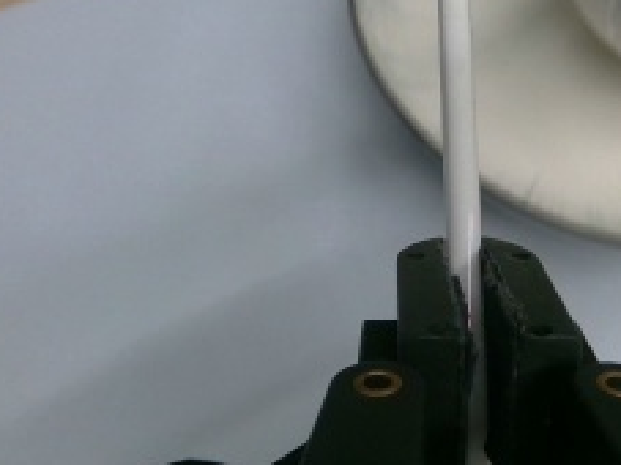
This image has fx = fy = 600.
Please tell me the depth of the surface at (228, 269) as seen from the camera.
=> 18.8 centimetres.
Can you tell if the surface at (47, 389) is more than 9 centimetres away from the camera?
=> Yes.
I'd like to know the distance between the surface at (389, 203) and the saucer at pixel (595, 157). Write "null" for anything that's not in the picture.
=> 6.7 centimetres.
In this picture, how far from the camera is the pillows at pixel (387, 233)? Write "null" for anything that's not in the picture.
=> null
